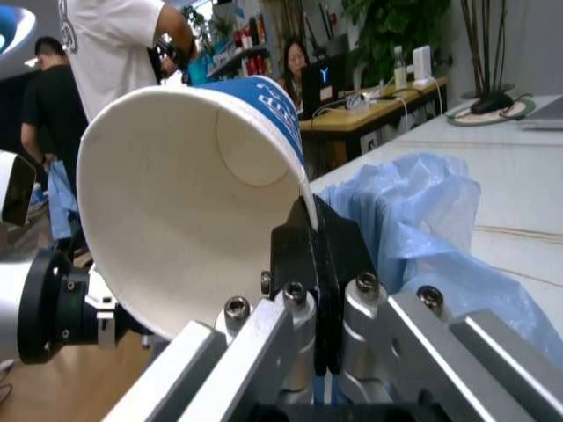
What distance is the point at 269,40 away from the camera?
10.033 feet

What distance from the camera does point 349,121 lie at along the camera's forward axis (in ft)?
4.80

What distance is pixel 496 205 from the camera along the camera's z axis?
1.589 feet

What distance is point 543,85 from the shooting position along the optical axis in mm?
2150

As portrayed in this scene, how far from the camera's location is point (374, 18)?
102.81 inches

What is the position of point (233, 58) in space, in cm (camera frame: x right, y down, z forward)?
(-53.0, -135.5, 331.7)

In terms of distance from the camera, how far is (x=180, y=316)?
171 millimetres

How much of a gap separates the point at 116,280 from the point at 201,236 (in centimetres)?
5.3

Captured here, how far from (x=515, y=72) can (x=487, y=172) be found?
2.40m

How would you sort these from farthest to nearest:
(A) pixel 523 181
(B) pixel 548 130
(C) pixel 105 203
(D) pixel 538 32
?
(D) pixel 538 32
(B) pixel 548 130
(A) pixel 523 181
(C) pixel 105 203

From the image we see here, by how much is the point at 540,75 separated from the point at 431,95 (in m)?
1.22

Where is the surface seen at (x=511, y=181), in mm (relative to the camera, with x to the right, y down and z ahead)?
(433, -45, 527)

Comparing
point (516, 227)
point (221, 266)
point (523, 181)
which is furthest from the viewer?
point (523, 181)

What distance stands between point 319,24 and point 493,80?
2.09 meters

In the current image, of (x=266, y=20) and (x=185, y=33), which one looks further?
(x=266, y=20)

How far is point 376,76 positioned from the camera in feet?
9.05

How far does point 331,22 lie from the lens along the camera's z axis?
352.6cm

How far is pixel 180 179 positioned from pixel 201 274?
48 mm

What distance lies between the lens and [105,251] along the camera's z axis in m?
0.16

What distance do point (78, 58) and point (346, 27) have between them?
2.98 meters

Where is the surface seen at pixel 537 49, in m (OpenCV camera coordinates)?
(1.946, -0.924, 2.132)

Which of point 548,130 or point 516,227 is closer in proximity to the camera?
point 516,227

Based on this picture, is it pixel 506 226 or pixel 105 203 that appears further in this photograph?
pixel 506 226
